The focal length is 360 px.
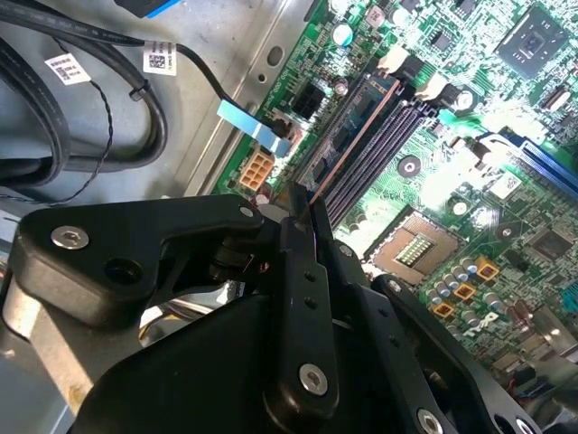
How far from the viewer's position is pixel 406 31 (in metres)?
0.151

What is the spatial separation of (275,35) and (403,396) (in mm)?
153

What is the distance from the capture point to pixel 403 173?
0.184m

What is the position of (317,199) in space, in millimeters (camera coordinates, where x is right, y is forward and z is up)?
(12, 152, 7)

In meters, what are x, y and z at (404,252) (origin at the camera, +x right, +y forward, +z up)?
(0.068, 0.210, -0.021)

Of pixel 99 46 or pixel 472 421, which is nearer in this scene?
pixel 472 421

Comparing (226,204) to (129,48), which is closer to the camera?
(226,204)

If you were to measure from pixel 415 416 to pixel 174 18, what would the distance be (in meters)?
0.177

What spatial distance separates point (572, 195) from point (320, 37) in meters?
0.150

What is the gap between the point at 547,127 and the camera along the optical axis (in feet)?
0.565

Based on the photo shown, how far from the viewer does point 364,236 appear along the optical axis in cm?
20.5

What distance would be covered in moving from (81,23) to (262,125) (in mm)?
82

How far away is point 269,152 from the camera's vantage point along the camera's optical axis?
0.553ft

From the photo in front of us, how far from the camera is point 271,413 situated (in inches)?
2.39

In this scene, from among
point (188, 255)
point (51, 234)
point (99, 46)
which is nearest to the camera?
point (51, 234)

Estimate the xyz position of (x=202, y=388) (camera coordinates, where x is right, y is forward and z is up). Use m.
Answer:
(-0.015, 0.060, -0.029)

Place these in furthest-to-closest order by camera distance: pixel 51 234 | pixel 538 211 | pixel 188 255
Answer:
pixel 538 211, pixel 188 255, pixel 51 234

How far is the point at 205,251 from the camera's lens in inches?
3.98

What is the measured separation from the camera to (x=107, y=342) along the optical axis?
0.215ft

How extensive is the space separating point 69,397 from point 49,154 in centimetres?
16.9

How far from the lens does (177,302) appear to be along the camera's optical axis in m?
0.239

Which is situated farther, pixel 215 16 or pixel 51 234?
pixel 215 16

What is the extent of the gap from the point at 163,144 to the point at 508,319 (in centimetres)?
24.5
